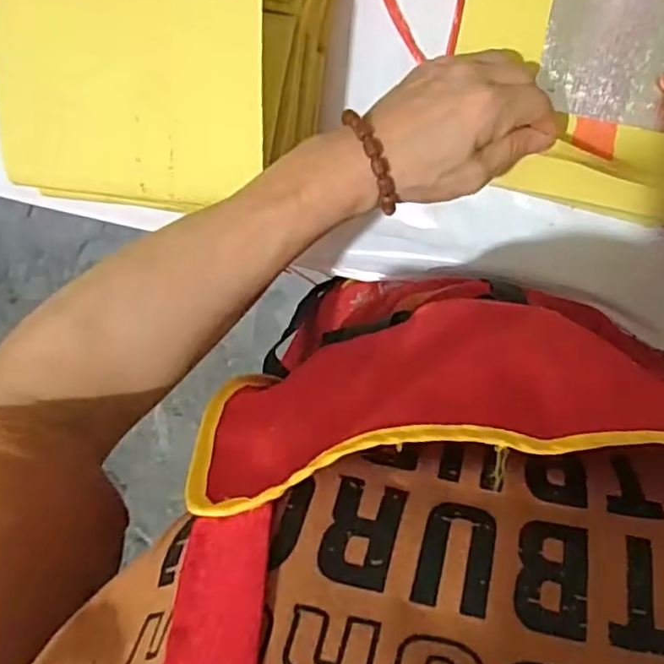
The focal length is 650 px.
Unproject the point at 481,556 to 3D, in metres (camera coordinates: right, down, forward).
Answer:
(0.044, 0.064, 0.184)

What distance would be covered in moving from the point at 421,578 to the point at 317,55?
34.5cm

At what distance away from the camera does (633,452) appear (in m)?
0.221

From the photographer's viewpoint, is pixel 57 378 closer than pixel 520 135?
Yes

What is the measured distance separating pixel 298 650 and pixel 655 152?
33.2 centimetres

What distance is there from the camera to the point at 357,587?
17.9cm

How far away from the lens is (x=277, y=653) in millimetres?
168

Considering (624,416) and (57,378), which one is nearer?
(624,416)

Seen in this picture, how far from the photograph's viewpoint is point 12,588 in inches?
9.55

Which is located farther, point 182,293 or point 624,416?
point 182,293

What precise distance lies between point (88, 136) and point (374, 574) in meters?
0.310

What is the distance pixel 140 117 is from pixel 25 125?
73 mm

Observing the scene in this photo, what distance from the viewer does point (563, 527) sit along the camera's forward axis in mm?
189

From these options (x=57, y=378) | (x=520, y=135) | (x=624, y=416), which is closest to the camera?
(x=624, y=416)

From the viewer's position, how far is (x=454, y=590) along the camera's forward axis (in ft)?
0.581

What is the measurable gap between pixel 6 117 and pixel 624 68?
357 mm

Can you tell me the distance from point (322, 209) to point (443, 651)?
0.702 feet

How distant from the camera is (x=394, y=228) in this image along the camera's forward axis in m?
0.454

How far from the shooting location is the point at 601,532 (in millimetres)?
186

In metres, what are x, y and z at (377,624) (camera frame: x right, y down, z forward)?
(0.013, 0.075, 0.171)

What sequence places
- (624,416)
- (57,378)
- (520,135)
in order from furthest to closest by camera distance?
1. (520,135)
2. (57,378)
3. (624,416)

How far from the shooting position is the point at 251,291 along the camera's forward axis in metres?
0.332

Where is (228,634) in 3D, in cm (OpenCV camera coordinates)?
(-2.4, 7.6, 17.4)
